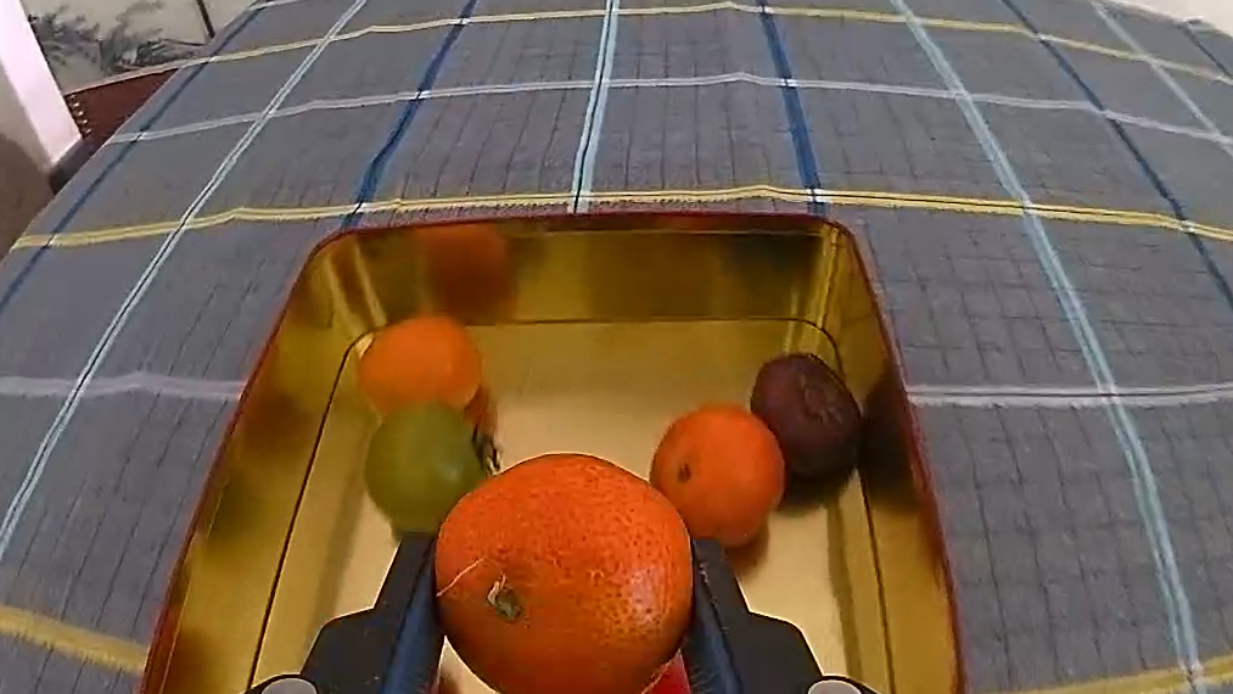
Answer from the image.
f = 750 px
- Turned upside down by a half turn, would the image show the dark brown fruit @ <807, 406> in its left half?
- Yes.
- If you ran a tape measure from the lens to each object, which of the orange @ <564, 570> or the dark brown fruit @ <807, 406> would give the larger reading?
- The dark brown fruit.
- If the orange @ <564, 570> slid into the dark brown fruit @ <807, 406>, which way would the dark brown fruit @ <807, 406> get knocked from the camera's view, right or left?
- Right.
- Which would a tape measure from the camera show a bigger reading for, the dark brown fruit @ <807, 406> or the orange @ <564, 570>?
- The dark brown fruit.
